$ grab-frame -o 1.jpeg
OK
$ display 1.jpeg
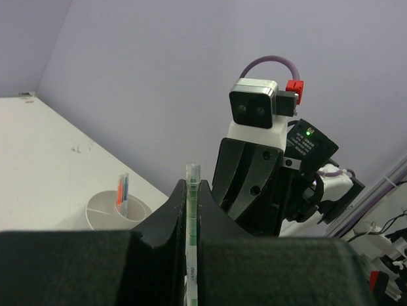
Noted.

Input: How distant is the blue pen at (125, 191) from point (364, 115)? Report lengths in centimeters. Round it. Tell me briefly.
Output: roughly 63 cm
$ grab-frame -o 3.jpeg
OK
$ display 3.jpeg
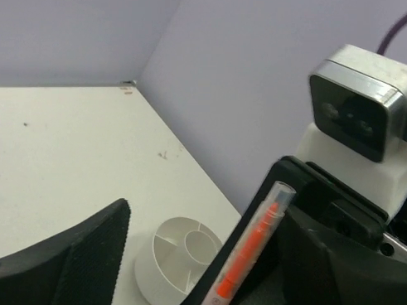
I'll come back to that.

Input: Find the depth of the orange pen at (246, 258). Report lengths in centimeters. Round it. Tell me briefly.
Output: Around 13 cm.
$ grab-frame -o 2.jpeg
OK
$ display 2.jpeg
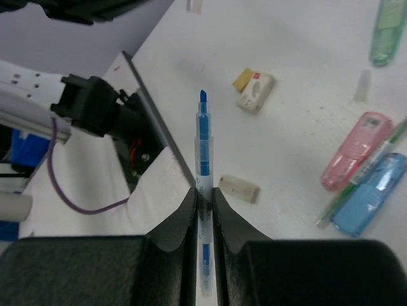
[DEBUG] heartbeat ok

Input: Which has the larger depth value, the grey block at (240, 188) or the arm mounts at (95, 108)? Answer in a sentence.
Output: It's the arm mounts.
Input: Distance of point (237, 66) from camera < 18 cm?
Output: no
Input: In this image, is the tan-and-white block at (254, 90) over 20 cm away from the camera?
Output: yes
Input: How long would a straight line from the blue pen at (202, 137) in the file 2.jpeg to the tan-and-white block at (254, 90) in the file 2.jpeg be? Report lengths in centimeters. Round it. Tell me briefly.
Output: roughly 23 cm
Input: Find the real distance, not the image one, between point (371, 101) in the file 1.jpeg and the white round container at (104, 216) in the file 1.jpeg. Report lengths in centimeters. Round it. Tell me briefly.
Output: Just about 70 cm.
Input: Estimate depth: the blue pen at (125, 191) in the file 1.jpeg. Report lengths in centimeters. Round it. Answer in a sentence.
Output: It's about 47 cm away.
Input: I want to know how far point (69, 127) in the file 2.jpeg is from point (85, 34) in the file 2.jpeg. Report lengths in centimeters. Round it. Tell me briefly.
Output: ~27 cm
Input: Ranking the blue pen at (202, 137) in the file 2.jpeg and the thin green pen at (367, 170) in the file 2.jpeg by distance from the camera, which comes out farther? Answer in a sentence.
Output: The thin green pen is further away.
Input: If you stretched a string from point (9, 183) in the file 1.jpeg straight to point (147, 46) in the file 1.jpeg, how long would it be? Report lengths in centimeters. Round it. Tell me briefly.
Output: About 50 cm, straight-line.
